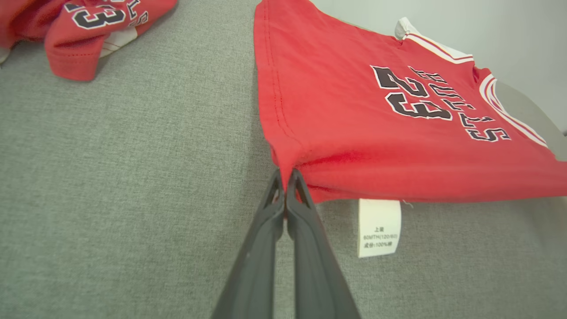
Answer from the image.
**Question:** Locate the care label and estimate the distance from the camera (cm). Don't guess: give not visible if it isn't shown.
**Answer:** (x=379, y=227), 11.8 cm

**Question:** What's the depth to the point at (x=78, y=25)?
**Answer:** Approx. 13.6 cm

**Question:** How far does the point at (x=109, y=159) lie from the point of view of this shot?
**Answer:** Approx. 13.1 cm

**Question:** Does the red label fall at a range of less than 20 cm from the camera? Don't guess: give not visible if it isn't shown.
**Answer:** not visible

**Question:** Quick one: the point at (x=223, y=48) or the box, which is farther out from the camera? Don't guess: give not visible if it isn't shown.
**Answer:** not visible

